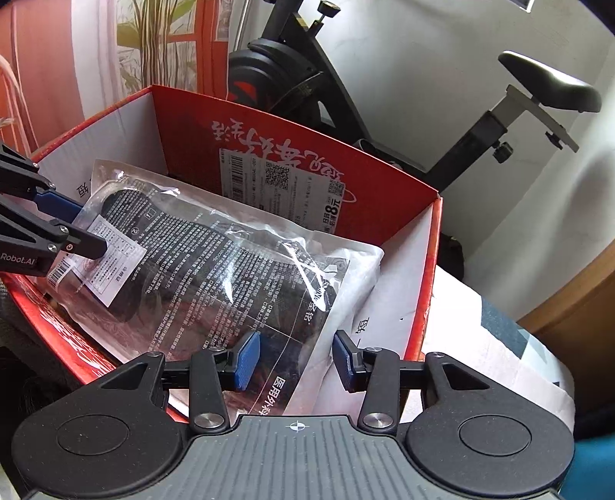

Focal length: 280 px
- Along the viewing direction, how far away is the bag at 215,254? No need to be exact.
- Maybe 7 inches.
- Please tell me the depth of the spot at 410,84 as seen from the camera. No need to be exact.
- About 28 inches from the camera.
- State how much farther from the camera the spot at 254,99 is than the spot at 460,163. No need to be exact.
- Estimated 8 inches.
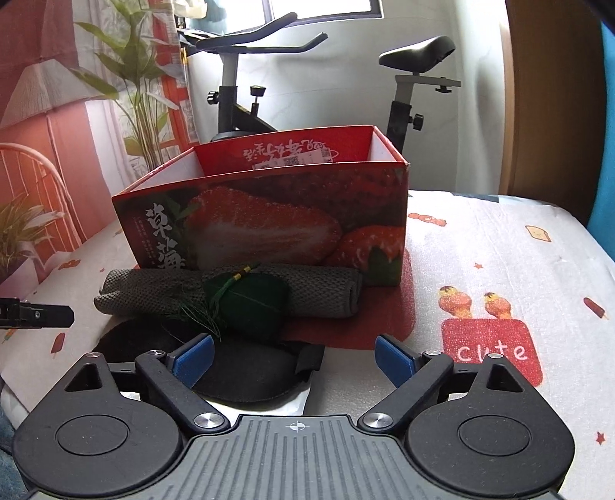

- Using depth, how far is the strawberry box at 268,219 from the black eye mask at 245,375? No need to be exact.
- ~5 inches
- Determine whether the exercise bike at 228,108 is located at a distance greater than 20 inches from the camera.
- yes
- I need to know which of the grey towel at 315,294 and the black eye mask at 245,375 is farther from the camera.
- Farther: the grey towel
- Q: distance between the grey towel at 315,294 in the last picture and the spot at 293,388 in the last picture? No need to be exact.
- That's roughly 3 inches.
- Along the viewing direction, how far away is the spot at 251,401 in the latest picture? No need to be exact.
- It's about 8 inches away.
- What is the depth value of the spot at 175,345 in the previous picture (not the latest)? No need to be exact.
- Depth: 6 inches.
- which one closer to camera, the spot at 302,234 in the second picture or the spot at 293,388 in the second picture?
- It's the spot at 293,388 in the second picture.
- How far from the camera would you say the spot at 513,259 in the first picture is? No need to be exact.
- Roughly 24 inches.
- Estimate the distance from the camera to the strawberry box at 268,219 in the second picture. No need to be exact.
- Depth: 10 inches.
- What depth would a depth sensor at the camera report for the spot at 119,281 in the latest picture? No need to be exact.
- That's 12 inches.
